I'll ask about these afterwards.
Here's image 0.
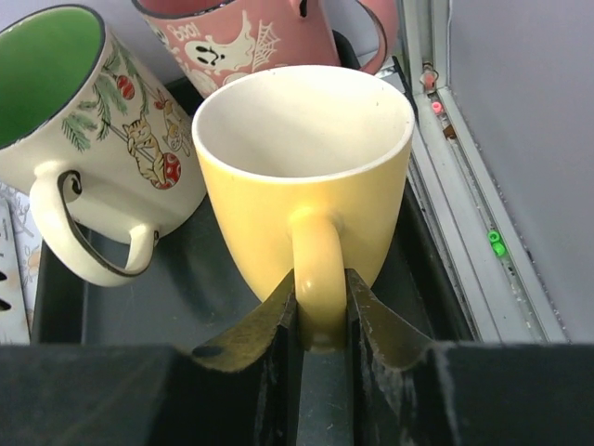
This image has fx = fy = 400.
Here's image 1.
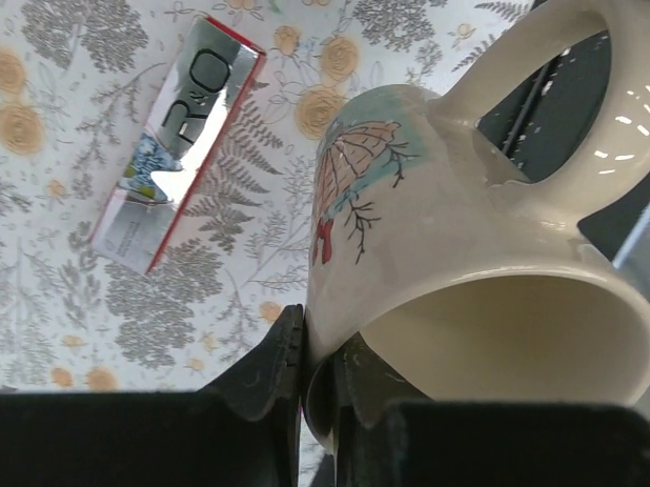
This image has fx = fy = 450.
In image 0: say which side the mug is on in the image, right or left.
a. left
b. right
a
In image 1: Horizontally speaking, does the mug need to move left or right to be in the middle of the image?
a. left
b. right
a
